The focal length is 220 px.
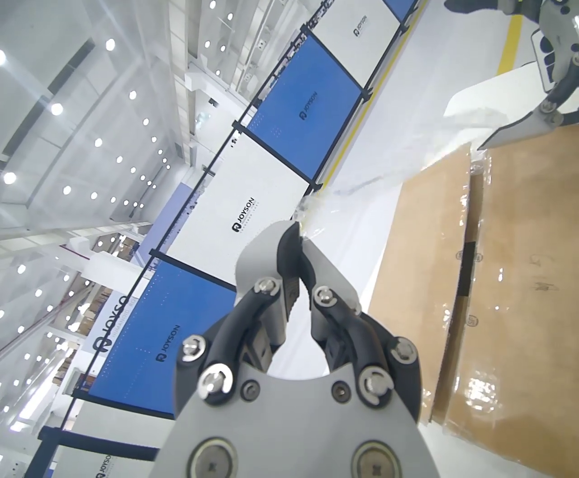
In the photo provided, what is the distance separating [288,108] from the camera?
2.371 metres

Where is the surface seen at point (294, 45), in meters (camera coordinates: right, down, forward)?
(-0.019, -2.177, 2.329)

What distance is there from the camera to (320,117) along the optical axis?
8.342ft

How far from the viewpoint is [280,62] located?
2.297 meters

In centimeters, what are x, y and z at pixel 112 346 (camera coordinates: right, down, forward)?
(-158.7, 93.1, 177.5)

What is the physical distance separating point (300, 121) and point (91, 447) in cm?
275.4

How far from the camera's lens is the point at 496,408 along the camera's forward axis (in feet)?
0.475

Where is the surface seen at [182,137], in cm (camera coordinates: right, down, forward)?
(-504.0, -450.9, 941.7)

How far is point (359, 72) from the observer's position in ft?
8.863

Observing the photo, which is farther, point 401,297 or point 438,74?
point 438,74

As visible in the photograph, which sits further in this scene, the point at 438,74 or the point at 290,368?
the point at 438,74

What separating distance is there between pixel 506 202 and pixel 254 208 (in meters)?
2.242

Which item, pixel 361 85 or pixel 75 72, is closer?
pixel 361 85

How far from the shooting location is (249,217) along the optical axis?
7.618 feet

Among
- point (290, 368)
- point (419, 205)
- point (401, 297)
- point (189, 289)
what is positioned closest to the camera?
point (401, 297)

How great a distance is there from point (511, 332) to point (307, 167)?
8.400 feet

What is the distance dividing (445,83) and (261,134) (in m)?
1.715

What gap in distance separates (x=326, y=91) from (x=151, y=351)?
3.348 m

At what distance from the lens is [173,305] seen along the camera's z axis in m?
2.007

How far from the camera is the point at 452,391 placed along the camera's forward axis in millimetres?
171

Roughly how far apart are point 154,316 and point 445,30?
415.5cm

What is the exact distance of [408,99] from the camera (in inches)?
79.11

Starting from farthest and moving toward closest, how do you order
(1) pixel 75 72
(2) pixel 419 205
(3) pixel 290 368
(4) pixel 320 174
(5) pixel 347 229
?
(1) pixel 75 72
(4) pixel 320 174
(5) pixel 347 229
(3) pixel 290 368
(2) pixel 419 205
